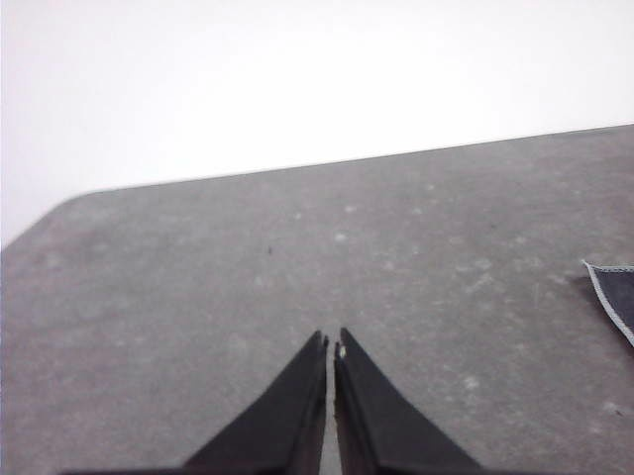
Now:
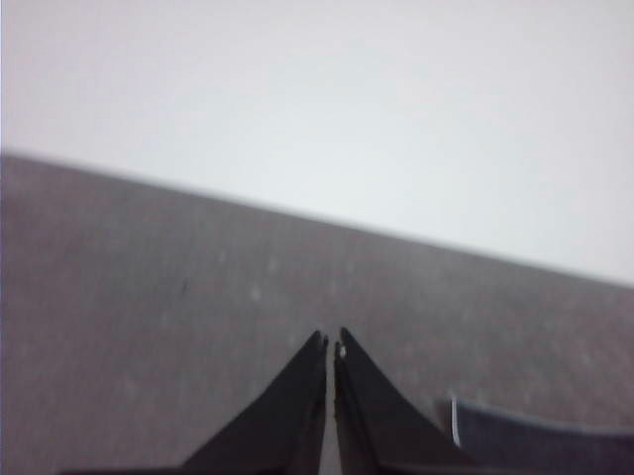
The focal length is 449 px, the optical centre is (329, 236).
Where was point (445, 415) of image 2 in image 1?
[583, 289]
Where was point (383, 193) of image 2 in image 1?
[443, 102]
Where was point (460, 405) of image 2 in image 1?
[600, 271]
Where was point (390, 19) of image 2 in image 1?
out of view
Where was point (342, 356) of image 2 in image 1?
on the gripper
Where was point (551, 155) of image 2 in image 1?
out of view
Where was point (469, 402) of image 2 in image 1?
[609, 268]
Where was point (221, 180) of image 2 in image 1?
[277, 150]
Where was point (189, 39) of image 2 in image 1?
[199, 20]
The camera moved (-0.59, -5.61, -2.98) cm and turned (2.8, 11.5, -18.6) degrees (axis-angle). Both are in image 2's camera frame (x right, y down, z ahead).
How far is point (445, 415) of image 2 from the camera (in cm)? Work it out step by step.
In image 1: (583, 289)
Lens distortion: small
Corrected for the turn = (583, 289) rotated by (-2.8, -11.5, 18.6) degrees = (448, 365)
Shift in y = 365 - 415 = -50 px
Pixels from centre = 365 - 236 = 129 px
Depth = (focal length * move down - pixels from centre * move ahead) / shift = (449 * (-5.61) - 129 * (-2.98)) / (-50) = (-2518.89 - (-384.42)) / (-50) = -2134.47 / (-50) = 42.7 cm
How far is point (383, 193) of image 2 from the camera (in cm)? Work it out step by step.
In image 1: (443, 102)
Lens distortion: small
Corrected for the turn = (443, 102) rotated by (-2.8, -11.5, 18.6) degrees = (382, 157)
Shift in y = 157 - 193 = -36 px
Pixels from centre = 157 - 236 = -79 px
Depth = (focal length * move down - pixels from centre * move ahead) / shift = (449 * (-5.61) - (-79) * (-2.98)) / (-36) = (-2518.89 - 235.42) / (-36) = -2754.31 / (-36) = 76.5 cm
